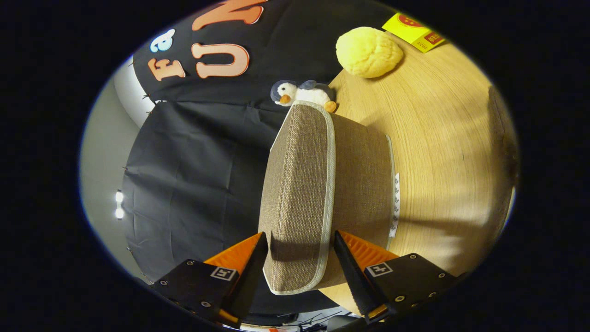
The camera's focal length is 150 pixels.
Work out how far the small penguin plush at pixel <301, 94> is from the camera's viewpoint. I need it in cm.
Around 40.7 cm.

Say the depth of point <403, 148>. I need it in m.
Around 0.200 m.

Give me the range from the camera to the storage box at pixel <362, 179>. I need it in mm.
Around 178 mm.

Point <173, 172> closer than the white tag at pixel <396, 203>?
Nope.

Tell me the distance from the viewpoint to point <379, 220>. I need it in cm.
Around 17.7 cm.

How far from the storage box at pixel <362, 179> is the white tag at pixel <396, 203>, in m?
Around 0.085 m.

